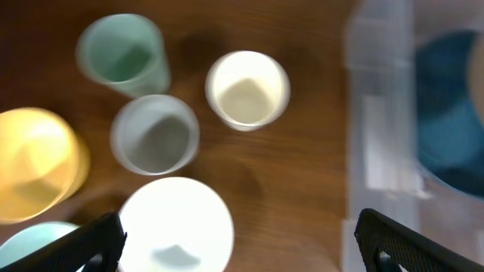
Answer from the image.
my fingertips and the yellow bowl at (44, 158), less than 25 cm apart? Yes or no?
Answer: no
In this camera frame, is the mint cup at (119, 54) above or below where the gripper is pointing, i.e. should it move up or down?
Answer: up
So is the mint cup at (119, 54) left of the fingers, or right of them?
Answer: left
